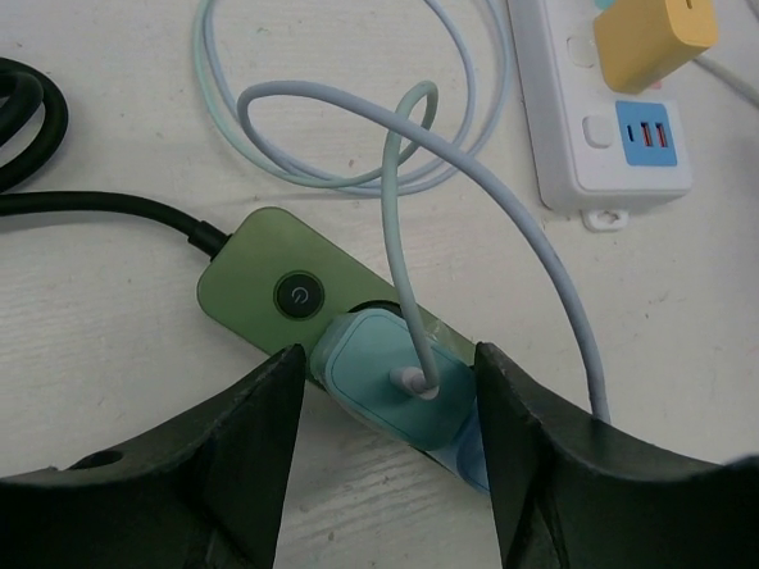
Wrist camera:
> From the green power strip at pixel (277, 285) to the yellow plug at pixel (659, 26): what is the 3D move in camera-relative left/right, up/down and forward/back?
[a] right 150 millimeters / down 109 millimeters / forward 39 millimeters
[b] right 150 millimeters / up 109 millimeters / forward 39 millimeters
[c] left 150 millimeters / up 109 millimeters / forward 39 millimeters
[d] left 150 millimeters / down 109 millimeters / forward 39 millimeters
b
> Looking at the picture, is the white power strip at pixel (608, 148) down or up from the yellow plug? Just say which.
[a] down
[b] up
a
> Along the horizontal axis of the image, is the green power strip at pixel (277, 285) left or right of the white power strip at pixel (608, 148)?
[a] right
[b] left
b
